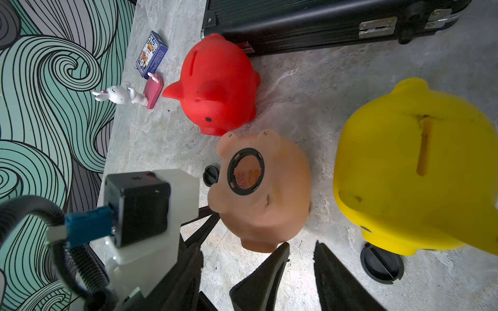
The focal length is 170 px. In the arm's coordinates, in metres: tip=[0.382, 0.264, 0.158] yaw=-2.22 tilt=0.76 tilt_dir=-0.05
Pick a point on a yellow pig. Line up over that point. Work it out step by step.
Yellow pig: at (404, 175)
Spot straight below the gripper: (295, 222)
Error right in the picture ≈ 0.076 m
Error up in the picture ≈ 0.040 m
Picture right, in the arm's axes = (cos(yaw), sin(yaw)) = (cos(-2.22), sin(-2.22)) = (-0.605, -0.797)
Picture up, in the arm's axes = (-sin(yaw), cos(yaw)) = (0.797, -0.605)
Move = error right × picture right + error up × picture up = 0.076 × (-0.605, -0.797) + 0.040 × (0.797, -0.605) = (-0.014, -0.085) m
Target = tip + move = (0.382, 0.264) + (-0.014, -0.085) = (0.368, 0.179) m
Distance to move = √((-0.014)² + (-0.085)²) = 0.086 m
Lined up before the move (within 0.02 m)? 0.086 ≥ 0.02, so no
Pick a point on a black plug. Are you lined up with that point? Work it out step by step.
Black plug: at (382, 265)
Spot straight below the gripper: (295, 222)
Error right in the picture ≈ 0.072 m
Error up in the picture ≈ -0.046 m
Picture right, in the arm's axes = (cos(yaw), sin(yaw)) = (cos(-2.22), sin(-2.22)) = (-0.605, -0.797)
Picture up, in the arm's axes = (-sin(yaw), cos(yaw)) = (0.797, -0.605)
Move = error right × picture right + error up × picture up = 0.072 × (-0.605, -0.797) + (-0.046) × (0.797, -0.605) = (-0.080, -0.030) m
Target = tip + move = (0.382, 0.264) + (-0.080, -0.030) = (0.302, 0.234) m
Distance to move = √((-0.080)² + (-0.030)²) = 0.085 m
Lined up (within 0.02 m)? 0.085 ≥ 0.02, so no
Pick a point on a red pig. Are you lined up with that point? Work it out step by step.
Red pig: at (218, 85)
Spot straight below the gripper: (295, 222)
Error right in the picture ≈ -0.080 m
Error up in the picture ≈ 0.138 m
Picture right, in the arm's axes = (cos(yaw), sin(yaw)) = (cos(-2.22), sin(-2.22)) = (-0.605, -0.797)
Picture up, in the arm's axes = (-sin(yaw), cos(yaw)) = (0.797, -0.605)
Move = error right × picture right + error up × picture up = -0.080 × (-0.605, -0.797) + 0.138 × (0.797, -0.605) = (0.158, -0.020) m
Target = tip + move = (0.382, 0.264) + (0.158, -0.020) = (0.540, 0.244) m
Distance to move = √(0.158² + (-0.020)²) = 0.159 m
Lined up (within 0.02 m)? 0.159 ≥ 0.02, so no
